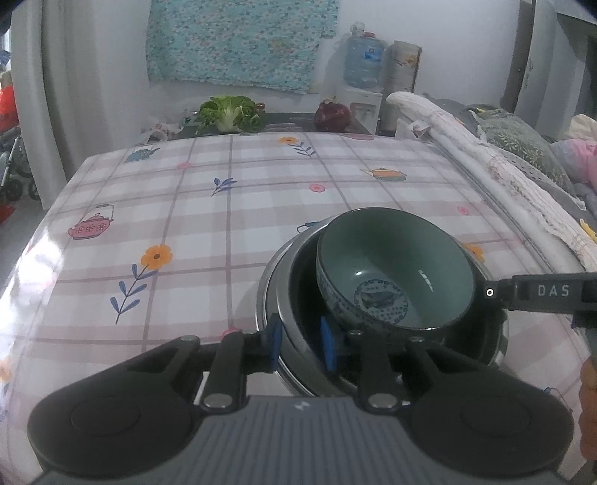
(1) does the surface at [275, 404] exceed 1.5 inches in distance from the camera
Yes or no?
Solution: Yes
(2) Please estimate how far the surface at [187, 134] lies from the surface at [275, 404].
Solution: ~29.5 inches
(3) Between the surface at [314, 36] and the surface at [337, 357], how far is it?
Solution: ~84.9 inches
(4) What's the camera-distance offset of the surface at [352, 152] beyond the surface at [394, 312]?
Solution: ~11.3 inches
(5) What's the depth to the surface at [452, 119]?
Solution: ~22.9 inches
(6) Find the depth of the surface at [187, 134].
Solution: ~25.5 inches
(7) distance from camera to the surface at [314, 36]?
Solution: ~60.7 inches
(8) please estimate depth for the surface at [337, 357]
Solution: ~3.7 inches
